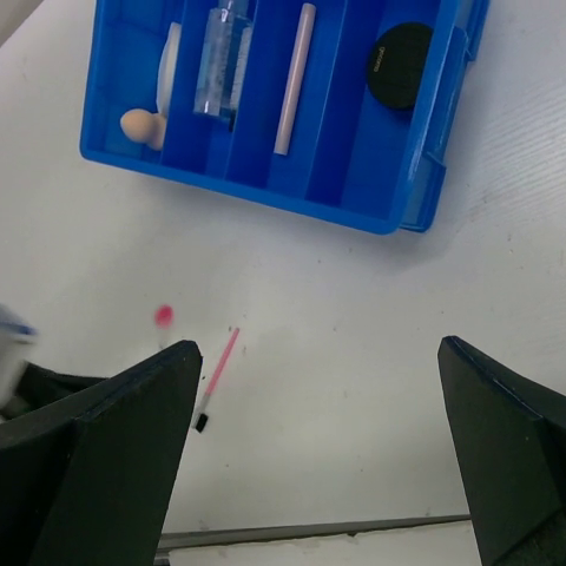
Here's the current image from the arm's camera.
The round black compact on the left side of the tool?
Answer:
No
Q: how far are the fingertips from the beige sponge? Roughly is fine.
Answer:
409 millimeters
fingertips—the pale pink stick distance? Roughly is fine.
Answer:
335 millimeters
